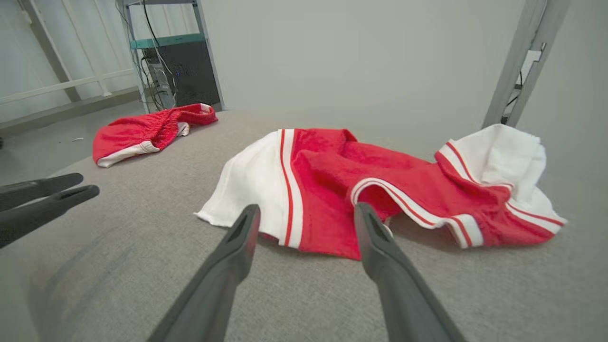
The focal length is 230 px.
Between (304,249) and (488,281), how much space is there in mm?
142

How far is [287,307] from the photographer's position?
0.17 metres

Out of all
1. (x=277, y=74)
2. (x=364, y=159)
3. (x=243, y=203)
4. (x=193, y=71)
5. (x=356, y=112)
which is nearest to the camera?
(x=243, y=203)

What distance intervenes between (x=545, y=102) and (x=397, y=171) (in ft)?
1.75

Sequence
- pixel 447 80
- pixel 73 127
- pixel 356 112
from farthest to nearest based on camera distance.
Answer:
pixel 73 127 → pixel 356 112 → pixel 447 80

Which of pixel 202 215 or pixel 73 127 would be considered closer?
pixel 202 215

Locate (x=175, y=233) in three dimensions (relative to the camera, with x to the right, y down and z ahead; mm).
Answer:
(-129, 45, 235)

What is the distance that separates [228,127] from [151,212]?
263mm

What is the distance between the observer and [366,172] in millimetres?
216

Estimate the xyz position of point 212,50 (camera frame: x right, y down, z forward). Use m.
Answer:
(-0.364, -0.554, 0.924)

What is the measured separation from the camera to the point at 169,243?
227 mm

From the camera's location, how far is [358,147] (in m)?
0.28

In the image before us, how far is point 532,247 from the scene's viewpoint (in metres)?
0.20

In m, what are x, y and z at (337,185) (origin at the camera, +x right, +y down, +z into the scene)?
(0.032, -0.003, 0.224)

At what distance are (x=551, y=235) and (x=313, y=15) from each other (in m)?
0.74

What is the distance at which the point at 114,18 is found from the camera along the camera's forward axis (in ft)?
6.13

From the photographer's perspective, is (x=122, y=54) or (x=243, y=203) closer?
(x=243, y=203)

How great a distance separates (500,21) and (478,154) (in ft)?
1.43

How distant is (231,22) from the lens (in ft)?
2.68

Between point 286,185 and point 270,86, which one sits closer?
point 286,185

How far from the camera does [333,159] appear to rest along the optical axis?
0.23 m

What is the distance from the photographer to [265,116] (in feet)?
1.78

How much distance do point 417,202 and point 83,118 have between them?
260.7cm
